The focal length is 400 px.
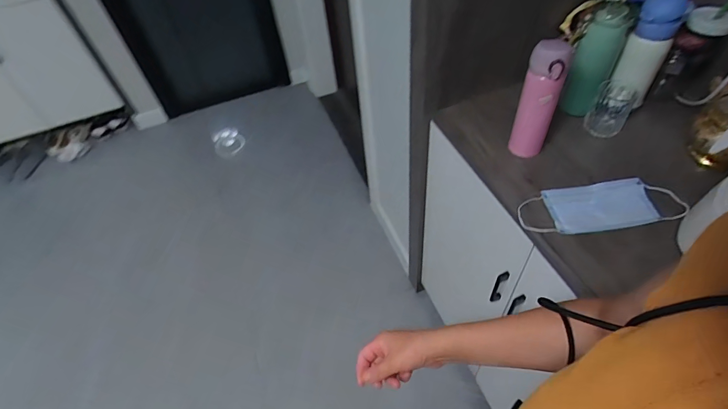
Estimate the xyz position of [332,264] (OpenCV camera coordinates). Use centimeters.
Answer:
(-14.6, 27.9, 185.7)

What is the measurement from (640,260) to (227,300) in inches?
69.44

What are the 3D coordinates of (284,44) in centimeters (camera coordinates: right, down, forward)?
(-46.2, -93.1, 230.5)

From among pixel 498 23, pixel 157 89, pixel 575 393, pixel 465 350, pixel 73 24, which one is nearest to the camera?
pixel 575 393

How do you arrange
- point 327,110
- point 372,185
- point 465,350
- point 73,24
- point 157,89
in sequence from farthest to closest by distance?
1. point 327,110
2. point 157,89
3. point 73,24
4. point 372,185
5. point 465,350

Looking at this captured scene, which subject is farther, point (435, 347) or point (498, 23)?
point (498, 23)

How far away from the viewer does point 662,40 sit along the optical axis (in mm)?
709

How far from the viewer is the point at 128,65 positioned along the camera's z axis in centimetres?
211.1

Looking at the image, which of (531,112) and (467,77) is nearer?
(531,112)

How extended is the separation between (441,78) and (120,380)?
6.191 feet

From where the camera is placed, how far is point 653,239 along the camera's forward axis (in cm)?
62.9

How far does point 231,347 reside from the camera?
1.903 metres

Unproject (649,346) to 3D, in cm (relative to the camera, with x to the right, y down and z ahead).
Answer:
(18.0, 8.9, 25.0)

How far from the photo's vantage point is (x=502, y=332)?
48.3cm

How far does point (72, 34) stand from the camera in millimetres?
1930

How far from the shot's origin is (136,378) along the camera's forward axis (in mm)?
1815

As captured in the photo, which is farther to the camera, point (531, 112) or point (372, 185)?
point (372, 185)

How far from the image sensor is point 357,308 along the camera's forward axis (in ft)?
5.961

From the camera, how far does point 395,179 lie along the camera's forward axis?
1676 millimetres

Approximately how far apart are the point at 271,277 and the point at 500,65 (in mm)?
1371

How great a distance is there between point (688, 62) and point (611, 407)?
32.70 inches

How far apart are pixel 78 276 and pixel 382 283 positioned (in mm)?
1433

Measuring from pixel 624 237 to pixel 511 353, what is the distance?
31.8 centimetres
